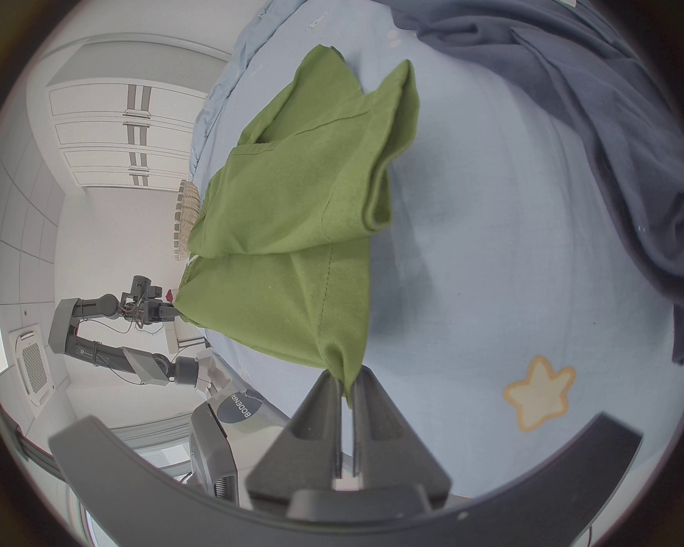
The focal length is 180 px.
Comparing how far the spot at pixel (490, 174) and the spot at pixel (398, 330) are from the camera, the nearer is the spot at pixel (490, 174).
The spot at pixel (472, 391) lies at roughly three inches from the camera.
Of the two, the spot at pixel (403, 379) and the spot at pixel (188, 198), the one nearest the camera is the spot at pixel (403, 379).
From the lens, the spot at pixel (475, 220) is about three inches away.
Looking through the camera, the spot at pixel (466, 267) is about three inches away.
